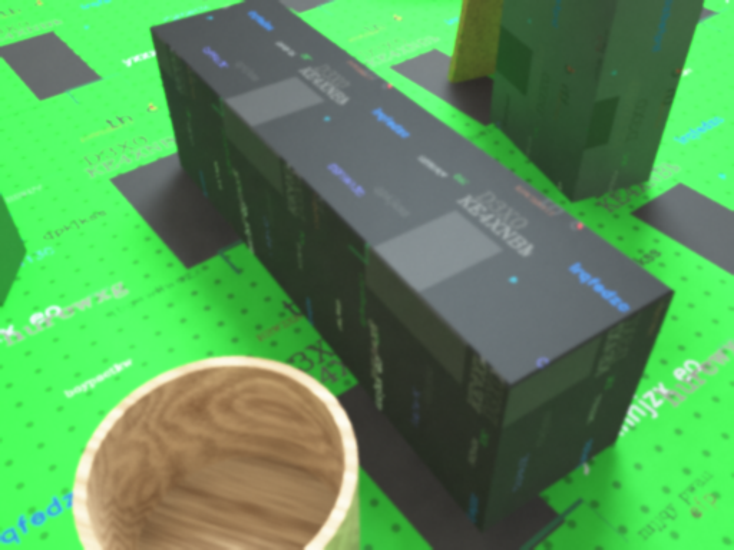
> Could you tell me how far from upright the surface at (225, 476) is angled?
90 degrees
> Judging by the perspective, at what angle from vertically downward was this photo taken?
46 degrees
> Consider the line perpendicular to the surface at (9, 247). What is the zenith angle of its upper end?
90 degrees
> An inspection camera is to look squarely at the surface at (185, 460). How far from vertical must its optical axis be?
89 degrees
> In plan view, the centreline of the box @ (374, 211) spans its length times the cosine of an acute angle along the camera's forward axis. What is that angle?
32 degrees
